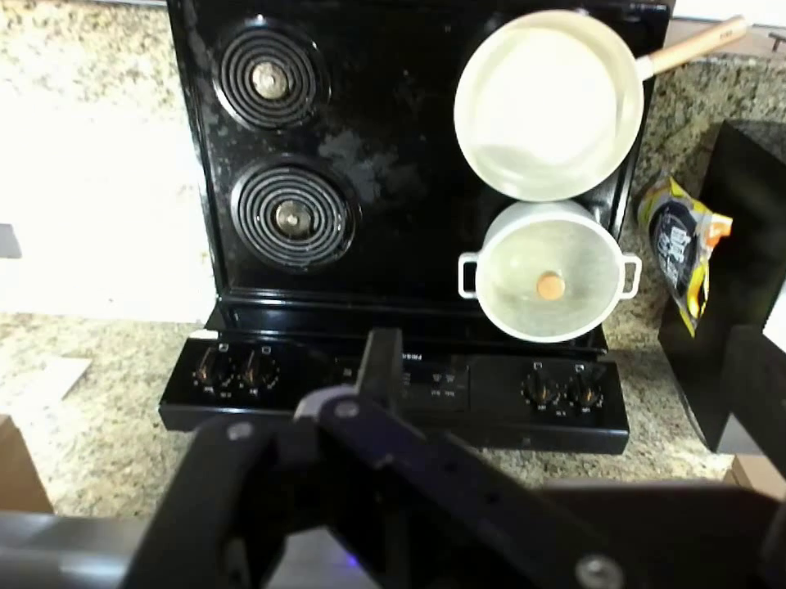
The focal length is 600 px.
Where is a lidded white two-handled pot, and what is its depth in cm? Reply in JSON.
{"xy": [521, 270], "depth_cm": 101.6}
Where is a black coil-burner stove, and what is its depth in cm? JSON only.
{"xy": [402, 246], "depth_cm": 111.9}
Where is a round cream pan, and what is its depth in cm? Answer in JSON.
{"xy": [549, 107], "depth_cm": 97.0}
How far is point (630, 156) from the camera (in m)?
1.004
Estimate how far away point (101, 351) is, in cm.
118.4
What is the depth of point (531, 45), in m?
0.915
